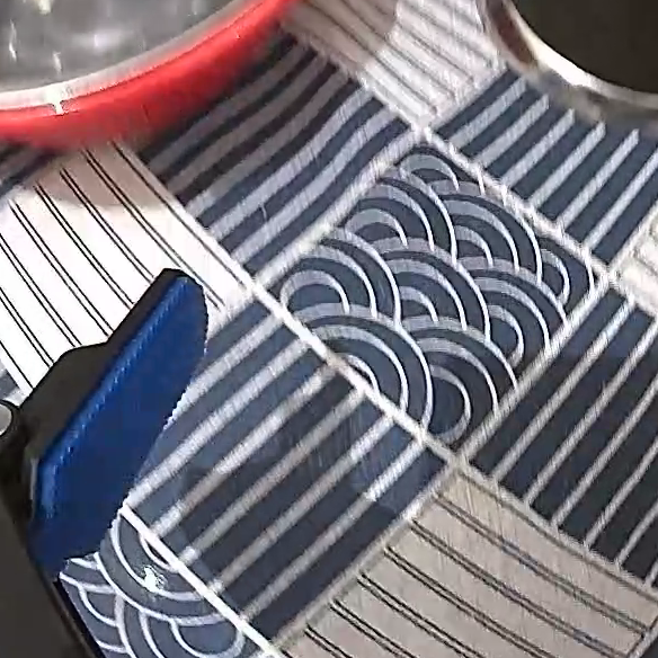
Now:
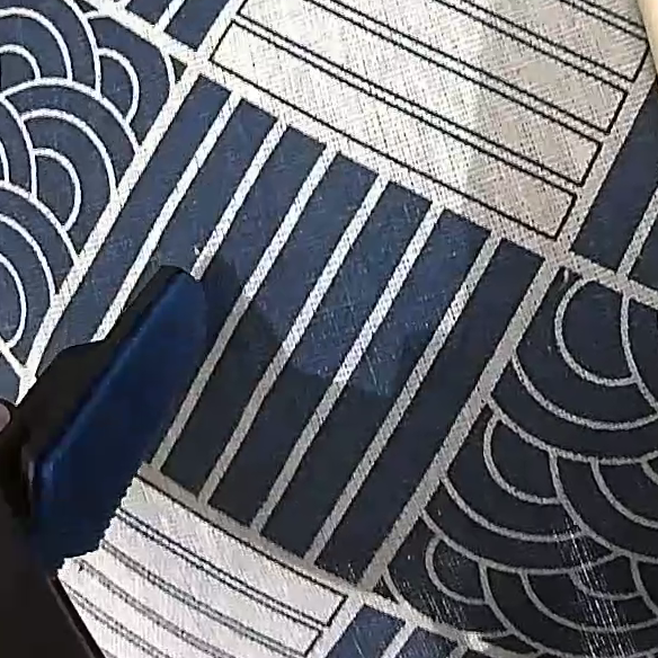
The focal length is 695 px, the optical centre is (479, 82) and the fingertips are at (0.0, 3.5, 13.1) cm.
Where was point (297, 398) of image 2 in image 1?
[656, 480]
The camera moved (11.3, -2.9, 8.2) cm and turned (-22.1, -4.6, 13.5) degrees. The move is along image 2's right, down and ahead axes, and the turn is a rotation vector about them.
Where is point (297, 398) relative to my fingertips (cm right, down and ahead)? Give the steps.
In image 1: (656, 480)
Lens distortion: too large to triangulate
Estimated depth ≈ 10.8 cm
Right of the camera ≈ -3.1 cm
Down from the camera ≈ 5.4 cm
From the fingertips = (right, down, depth) - fingertips = (-3.1, 5.4, 10.8) - (0.0, 3.5, 13.1) = (-3.1, 1.9, -2.3) cm
Between the fingers? maybe
